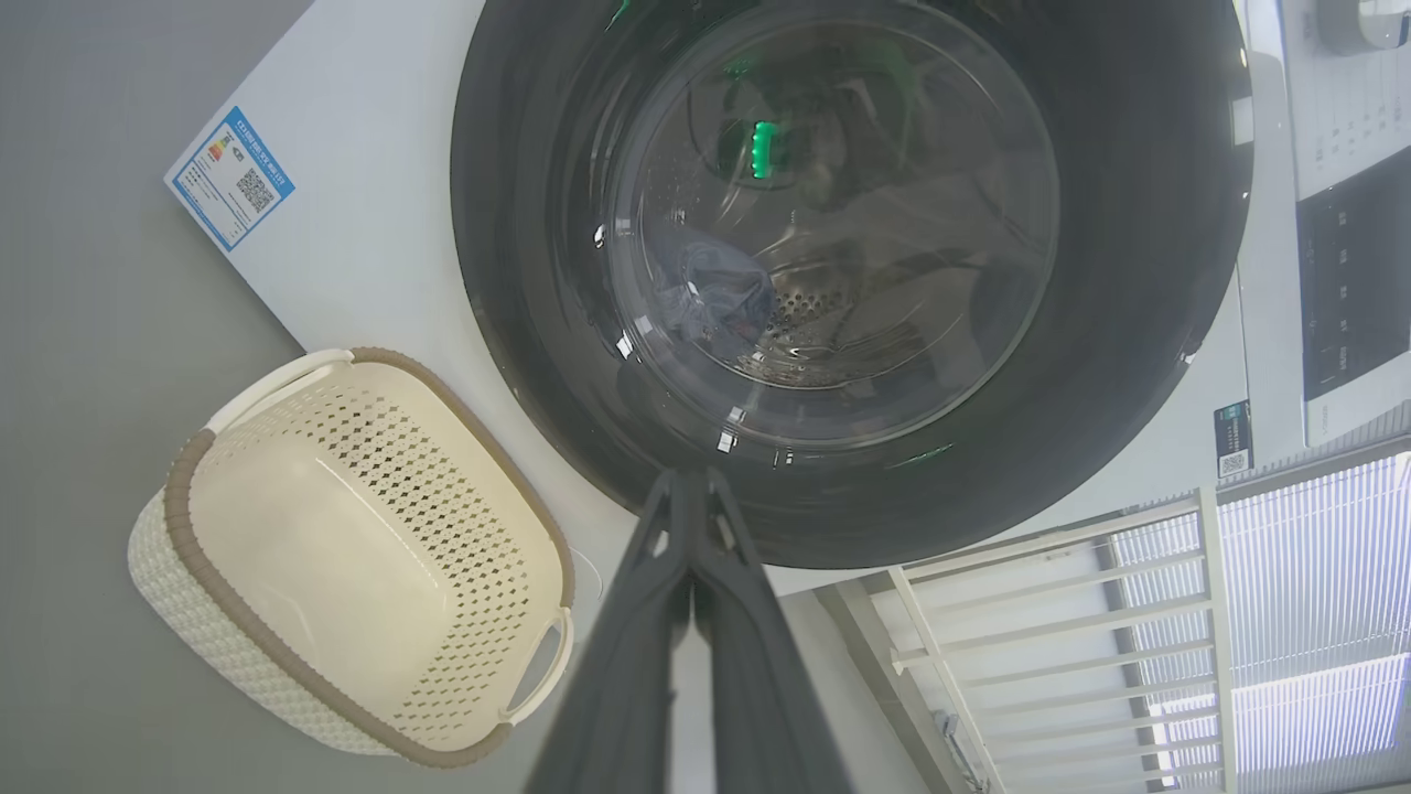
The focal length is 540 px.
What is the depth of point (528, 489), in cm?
50.5
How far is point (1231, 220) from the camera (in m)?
0.277
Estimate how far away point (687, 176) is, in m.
0.368
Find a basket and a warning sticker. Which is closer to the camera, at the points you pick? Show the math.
Basket: pixel (349, 564), depth ~ 47.4 cm
Warning sticker: pixel (233, 183), depth ~ 40.4 cm
Depths: 40.4 < 47.4
Closer to the camera: warning sticker
